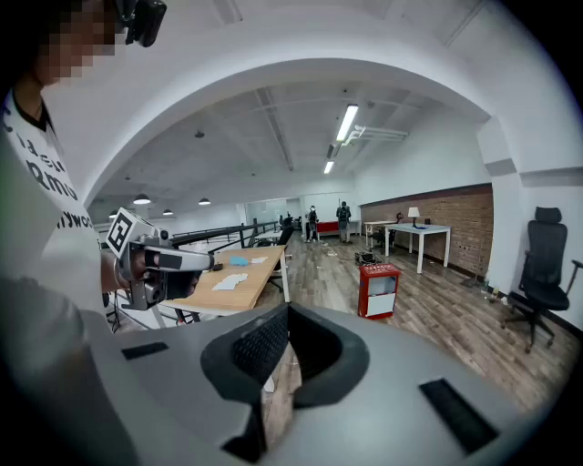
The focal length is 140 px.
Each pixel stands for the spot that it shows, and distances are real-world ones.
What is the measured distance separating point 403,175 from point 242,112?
3973mm

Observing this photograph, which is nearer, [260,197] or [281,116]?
[281,116]

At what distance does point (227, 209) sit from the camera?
17.977 ft

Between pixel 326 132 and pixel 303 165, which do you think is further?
pixel 303 165

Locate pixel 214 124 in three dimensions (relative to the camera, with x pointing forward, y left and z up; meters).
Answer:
(2.438, 1.783, 2.604)

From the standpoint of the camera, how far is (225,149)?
3628 millimetres

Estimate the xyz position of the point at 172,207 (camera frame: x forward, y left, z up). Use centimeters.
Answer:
(512.8, 546.2, 132.6)

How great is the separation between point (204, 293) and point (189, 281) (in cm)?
50.5

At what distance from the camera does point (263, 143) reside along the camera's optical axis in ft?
12.00

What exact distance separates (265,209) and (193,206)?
128.73 inches

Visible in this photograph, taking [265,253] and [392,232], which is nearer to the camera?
[265,253]

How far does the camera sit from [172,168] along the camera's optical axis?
3.75 meters

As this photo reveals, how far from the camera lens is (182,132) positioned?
236.2 centimetres

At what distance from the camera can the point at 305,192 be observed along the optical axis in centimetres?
602.1

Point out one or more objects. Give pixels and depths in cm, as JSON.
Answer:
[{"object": "box", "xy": [378, 289], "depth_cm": 124.5}]

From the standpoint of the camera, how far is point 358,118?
2.39 meters

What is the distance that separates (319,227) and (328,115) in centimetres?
415.4

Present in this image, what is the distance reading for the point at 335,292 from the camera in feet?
5.90
